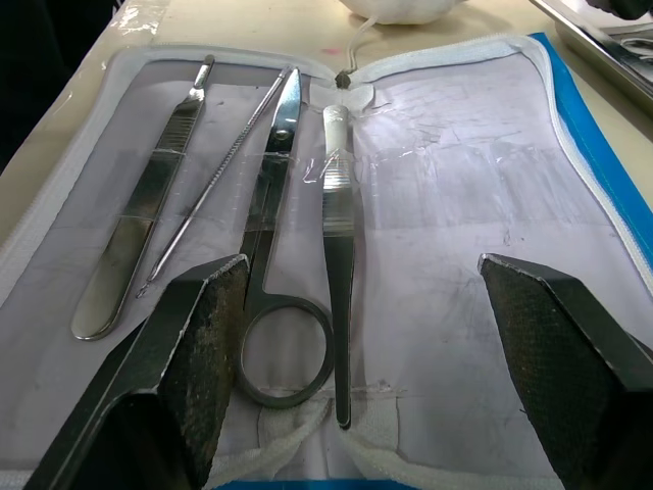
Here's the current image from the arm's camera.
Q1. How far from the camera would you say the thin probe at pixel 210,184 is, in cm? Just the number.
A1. 11.6

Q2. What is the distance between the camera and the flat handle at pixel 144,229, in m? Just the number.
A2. 0.106

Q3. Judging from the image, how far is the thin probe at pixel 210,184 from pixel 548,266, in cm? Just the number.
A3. 9.3

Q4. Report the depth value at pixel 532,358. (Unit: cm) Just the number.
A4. 7.5

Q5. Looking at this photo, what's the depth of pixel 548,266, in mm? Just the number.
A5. 97

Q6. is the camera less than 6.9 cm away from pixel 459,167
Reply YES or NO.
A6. NO

